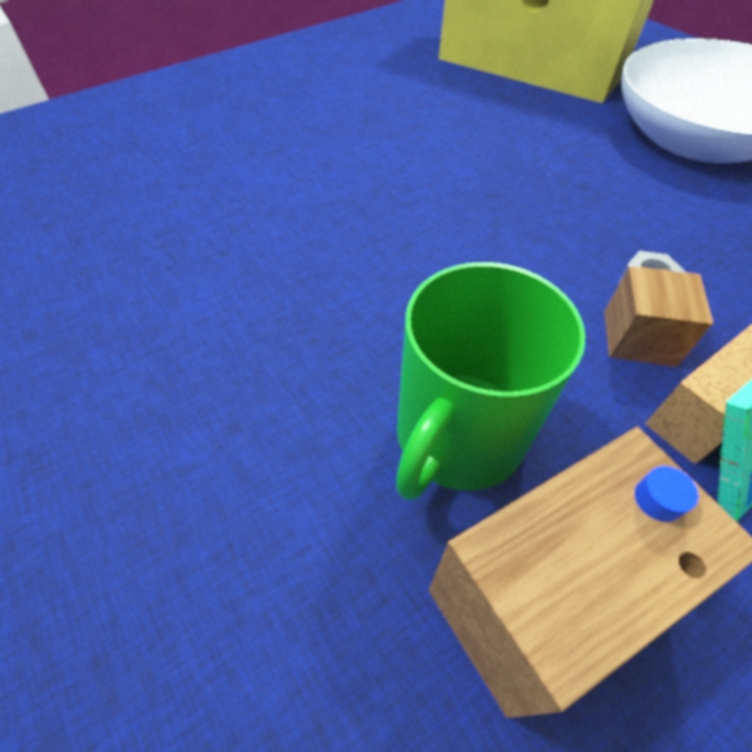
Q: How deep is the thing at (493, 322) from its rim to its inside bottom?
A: 8.8 centimetres.
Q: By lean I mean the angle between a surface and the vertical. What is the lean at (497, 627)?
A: 1 deg.
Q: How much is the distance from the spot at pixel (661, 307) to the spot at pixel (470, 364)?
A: 11.3 centimetres.
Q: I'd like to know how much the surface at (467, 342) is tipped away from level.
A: 90 deg.
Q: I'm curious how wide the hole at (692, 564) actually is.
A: 0.9 centimetres.
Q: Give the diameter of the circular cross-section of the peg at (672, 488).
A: 1.7 centimetres.
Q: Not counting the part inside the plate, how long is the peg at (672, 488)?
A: 1.1 centimetres.
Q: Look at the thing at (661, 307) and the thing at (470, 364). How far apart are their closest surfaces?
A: 7.6 centimetres.
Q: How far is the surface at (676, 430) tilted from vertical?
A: 0 deg.
